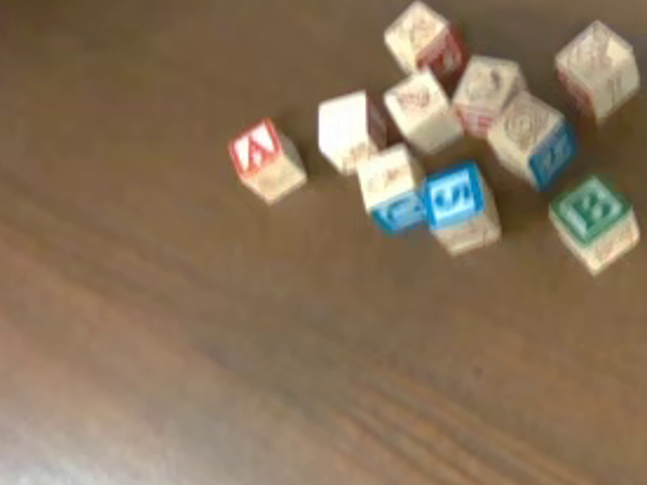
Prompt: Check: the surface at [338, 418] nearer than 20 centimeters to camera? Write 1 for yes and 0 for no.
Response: 0

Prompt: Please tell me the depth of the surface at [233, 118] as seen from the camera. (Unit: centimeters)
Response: 54.1 centimeters

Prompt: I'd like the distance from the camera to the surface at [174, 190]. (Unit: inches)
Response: 21.2 inches

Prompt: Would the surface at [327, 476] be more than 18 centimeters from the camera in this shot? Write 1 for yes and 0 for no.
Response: 1

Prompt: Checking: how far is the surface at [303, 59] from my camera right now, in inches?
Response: 20.9 inches

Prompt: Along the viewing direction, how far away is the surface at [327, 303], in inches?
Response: 17.3 inches

